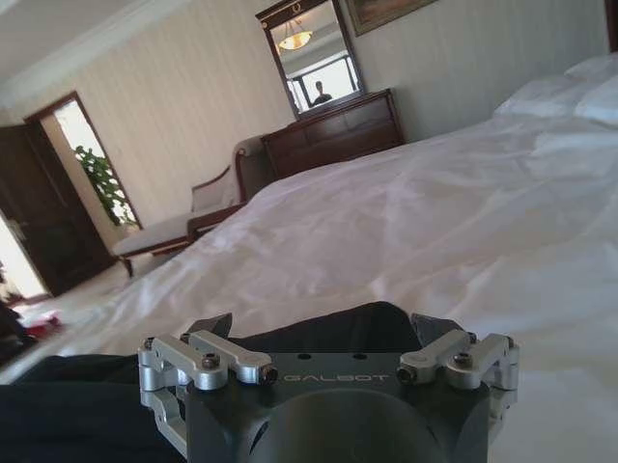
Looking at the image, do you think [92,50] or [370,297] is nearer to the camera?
[370,297]

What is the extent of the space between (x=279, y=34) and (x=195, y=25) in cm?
88.4

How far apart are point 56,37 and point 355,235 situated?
14.669 ft

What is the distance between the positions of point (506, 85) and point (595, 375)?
3450 mm

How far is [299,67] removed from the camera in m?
3.447

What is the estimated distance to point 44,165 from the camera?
4.621m

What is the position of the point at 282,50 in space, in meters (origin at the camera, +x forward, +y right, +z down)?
(3.429, -0.200, -1.681)

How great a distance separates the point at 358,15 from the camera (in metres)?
3.182

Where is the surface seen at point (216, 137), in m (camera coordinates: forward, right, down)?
(3.966, -0.920, -1.023)

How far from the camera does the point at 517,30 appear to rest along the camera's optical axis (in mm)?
2923

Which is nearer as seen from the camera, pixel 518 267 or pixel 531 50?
pixel 518 267

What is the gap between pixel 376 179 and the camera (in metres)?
1.037

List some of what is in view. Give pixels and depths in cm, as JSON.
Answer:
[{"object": "black fabric", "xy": [319, 327], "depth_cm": 33.9}]

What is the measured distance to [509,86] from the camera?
120.63 inches

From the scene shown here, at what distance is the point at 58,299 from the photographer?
14.108 ft

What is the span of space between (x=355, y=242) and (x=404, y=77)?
306.2 centimetres

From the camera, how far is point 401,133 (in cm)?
299.0

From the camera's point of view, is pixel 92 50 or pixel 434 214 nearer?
pixel 434 214
